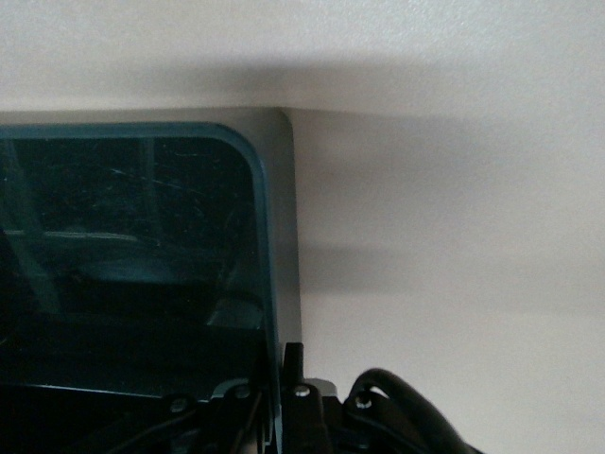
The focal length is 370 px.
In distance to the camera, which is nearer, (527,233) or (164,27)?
(164,27)

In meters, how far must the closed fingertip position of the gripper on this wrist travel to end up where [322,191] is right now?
0.089

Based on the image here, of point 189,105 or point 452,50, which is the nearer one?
point 452,50

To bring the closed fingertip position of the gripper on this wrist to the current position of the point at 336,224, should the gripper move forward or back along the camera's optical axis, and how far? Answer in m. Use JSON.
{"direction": "forward", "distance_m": 0.041}

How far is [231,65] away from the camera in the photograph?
0.577 ft

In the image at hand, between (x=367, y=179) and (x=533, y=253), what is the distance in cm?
10.0

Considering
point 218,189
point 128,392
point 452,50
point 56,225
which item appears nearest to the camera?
point 452,50

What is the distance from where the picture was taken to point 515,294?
209mm

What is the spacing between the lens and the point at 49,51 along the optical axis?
184mm

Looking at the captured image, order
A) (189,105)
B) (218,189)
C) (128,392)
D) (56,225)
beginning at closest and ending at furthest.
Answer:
(189,105), (218,189), (56,225), (128,392)

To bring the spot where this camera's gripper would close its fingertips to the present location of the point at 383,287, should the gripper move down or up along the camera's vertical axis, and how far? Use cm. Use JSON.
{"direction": "up", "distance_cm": 2.5}

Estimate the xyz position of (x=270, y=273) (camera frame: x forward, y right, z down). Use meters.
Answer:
(0.120, -0.011, 0.015)

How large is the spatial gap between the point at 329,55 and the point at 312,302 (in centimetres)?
14.0

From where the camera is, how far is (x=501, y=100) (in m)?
0.168

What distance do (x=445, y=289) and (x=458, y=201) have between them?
5.5 centimetres

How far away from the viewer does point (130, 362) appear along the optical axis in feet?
0.898

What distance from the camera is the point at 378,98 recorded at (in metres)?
0.174

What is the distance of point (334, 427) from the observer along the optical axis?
0.107 metres

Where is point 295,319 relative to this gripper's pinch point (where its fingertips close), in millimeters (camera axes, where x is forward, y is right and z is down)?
(33, 6, -11)

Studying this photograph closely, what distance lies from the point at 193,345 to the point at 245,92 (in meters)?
0.181

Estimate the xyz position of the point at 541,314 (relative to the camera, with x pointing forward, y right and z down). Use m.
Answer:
(0.213, 0.139, 0.051)

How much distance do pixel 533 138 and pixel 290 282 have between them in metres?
0.135

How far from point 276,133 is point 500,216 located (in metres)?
0.124

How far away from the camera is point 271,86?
0.583 feet

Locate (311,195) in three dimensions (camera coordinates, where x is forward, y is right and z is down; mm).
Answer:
(200, 4, -18)

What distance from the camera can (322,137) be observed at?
186 millimetres

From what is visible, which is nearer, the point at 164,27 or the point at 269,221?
the point at 269,221
